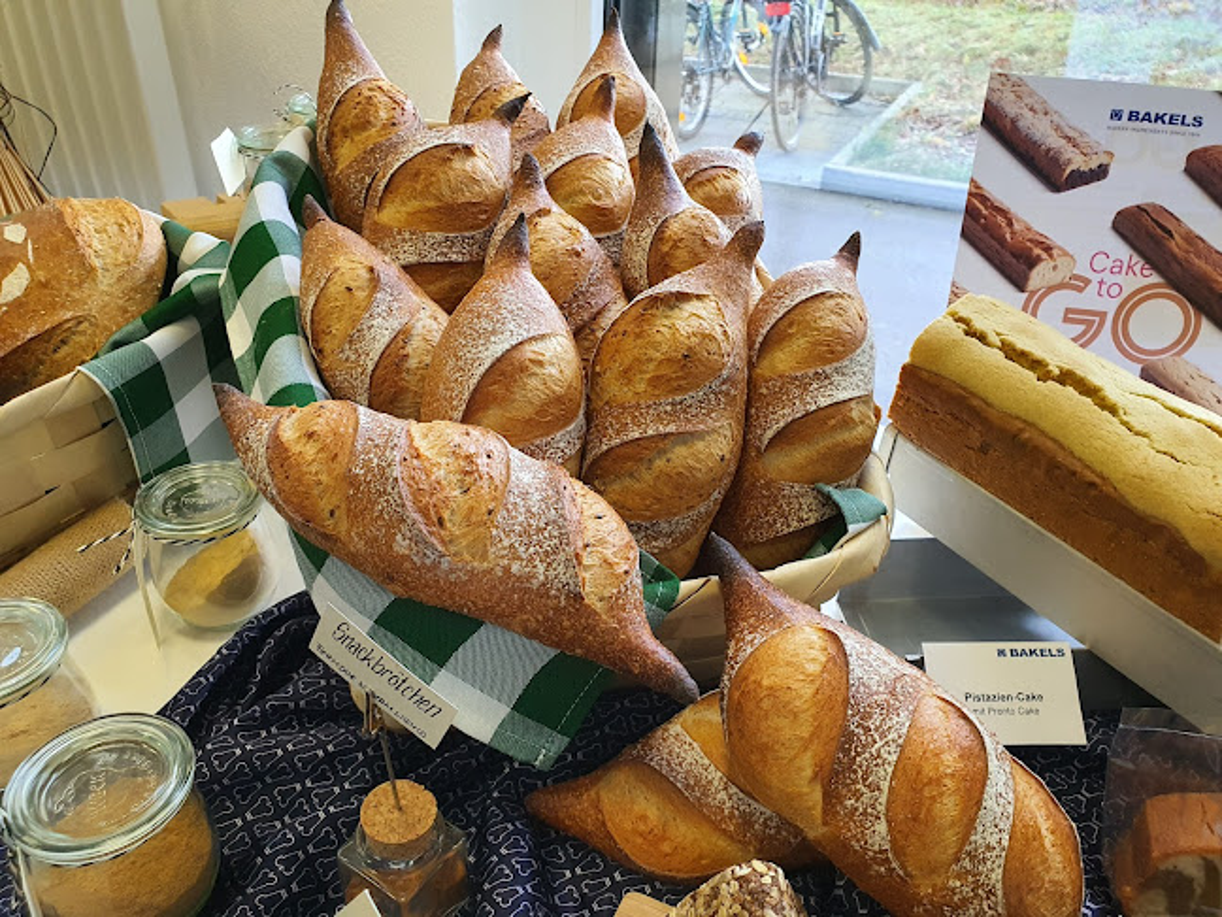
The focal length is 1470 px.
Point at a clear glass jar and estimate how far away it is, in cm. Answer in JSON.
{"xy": [204, 544], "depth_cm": 72.0}
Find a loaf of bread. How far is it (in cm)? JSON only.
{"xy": [457, 525], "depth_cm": 59.5}
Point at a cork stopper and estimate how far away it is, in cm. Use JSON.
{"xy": [398, 821], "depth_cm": 57.8}
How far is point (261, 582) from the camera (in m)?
0.753
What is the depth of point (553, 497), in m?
0.609
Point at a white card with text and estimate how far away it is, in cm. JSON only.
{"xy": [1013, 689], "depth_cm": 70.1}
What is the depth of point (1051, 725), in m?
0.696
